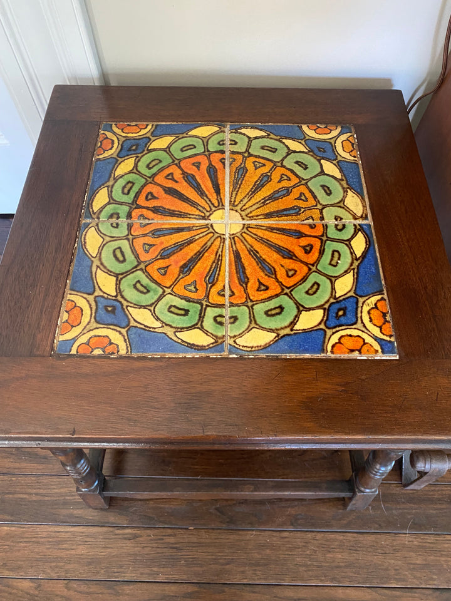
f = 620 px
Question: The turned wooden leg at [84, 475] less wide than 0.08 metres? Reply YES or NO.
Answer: YES.

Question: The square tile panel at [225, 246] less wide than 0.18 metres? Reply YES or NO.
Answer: NO.

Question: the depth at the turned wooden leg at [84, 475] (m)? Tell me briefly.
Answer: It's roughly 0.722 metres from the lens.

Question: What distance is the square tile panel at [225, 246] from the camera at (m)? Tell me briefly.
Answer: It's 0.656 metres away.

